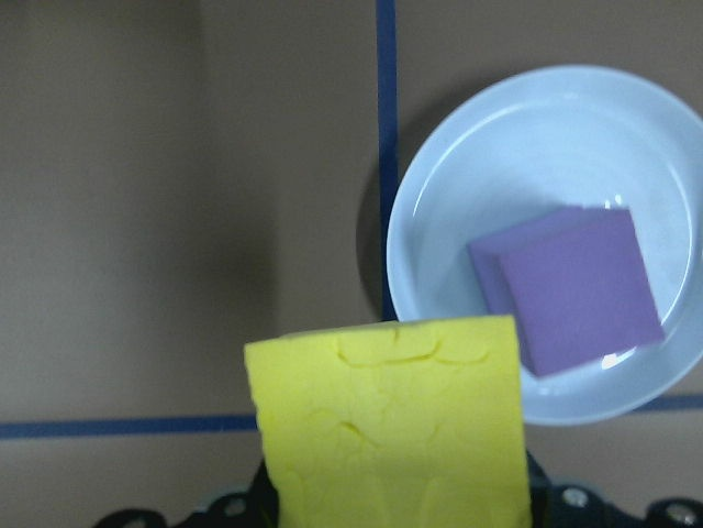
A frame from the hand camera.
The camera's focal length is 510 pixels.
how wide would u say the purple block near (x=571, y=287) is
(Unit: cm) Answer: 7.4 cm
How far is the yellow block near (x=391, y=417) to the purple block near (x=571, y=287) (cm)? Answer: 15.3 cm
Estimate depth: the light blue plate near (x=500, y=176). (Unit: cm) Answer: 26.7 cm
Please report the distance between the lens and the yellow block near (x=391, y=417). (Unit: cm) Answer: 11.0 cm
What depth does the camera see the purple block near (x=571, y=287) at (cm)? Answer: 23.2 cm
